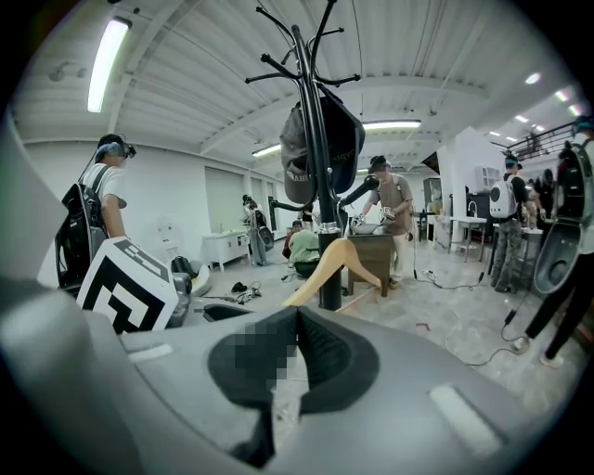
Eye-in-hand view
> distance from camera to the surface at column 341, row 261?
roughly 0.22 m
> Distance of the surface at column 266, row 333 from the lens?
roughly 0.07 m
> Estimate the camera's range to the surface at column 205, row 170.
roughly 2.94 m
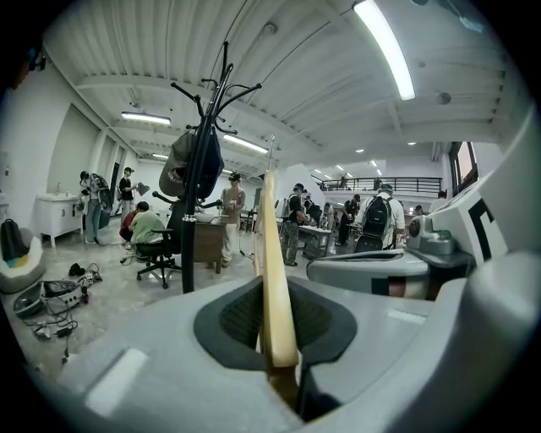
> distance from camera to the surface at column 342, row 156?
roughly 3.22 m
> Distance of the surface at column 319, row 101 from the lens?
roughly 1.61 m
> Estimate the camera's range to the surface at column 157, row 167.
roughly 4.12 m
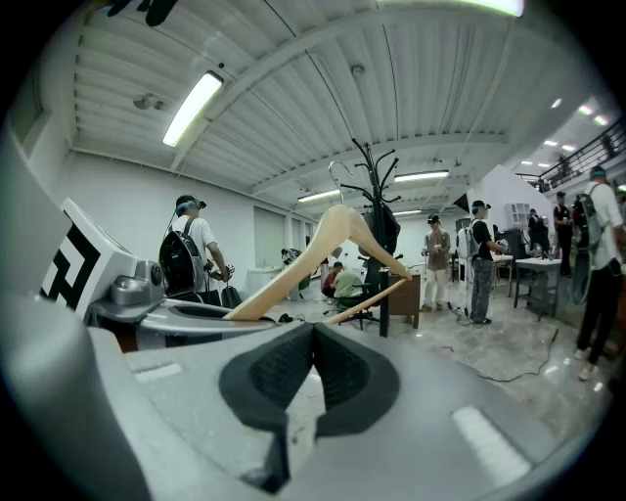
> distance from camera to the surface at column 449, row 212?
roughly 4.24 m
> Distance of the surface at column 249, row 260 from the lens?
roughly 3.55 m
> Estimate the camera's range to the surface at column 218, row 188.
roughly 2.91 m
